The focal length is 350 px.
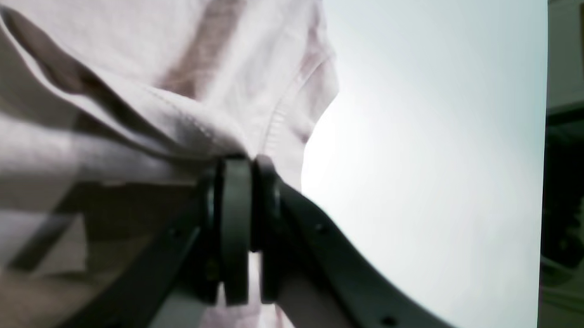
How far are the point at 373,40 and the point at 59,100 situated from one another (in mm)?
204

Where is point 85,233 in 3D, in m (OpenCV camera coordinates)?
(-0.076, 0.025, 0.117)

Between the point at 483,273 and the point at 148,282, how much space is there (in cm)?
32.1

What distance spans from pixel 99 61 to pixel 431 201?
0.239 metres

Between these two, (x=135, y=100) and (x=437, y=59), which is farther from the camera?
(x=437, y=59)

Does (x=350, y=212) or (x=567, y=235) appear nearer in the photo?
(x=350, y=212)

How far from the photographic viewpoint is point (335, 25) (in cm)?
23.1

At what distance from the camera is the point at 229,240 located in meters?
0.090

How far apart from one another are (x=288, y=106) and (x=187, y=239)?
13.3cm

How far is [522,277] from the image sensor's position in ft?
1.174

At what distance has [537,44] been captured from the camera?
1.457 ft

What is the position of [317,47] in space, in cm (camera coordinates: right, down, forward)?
(1.4, -6.9, 21.6)

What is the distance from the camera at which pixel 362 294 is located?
6.3 centimetres

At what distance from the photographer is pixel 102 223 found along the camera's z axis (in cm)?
12.0

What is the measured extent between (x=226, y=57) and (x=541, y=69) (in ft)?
1.380

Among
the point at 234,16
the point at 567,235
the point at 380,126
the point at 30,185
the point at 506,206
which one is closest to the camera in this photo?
the point at 30,185

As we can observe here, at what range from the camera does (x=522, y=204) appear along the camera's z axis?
1.227 ft

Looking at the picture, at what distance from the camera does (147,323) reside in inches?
2.07

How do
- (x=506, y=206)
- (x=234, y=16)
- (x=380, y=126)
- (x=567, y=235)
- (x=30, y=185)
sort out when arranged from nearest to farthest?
(x=30, y=185), (x=234, y=16), (x=380, y=126), (x=506, y=206), (x=567, y=235)

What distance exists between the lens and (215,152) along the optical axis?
125 mm

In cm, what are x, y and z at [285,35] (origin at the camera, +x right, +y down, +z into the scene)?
(-0.5, -7.1, 20.1)

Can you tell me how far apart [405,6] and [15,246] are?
290 millimetres
